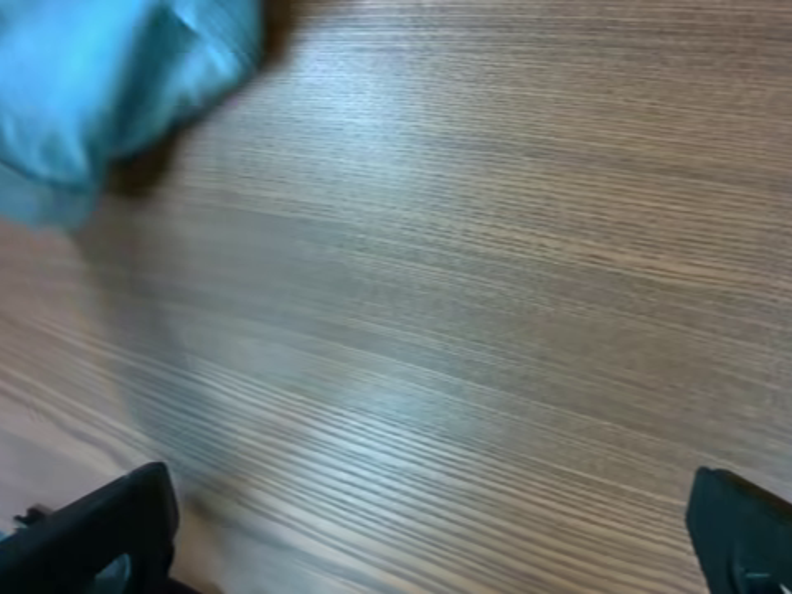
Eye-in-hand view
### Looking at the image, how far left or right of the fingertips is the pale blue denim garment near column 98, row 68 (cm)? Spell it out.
Left: twenty-one centimetres.

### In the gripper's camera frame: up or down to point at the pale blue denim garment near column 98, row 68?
Up.

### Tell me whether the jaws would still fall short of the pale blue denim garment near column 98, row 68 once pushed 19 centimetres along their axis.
Yes.

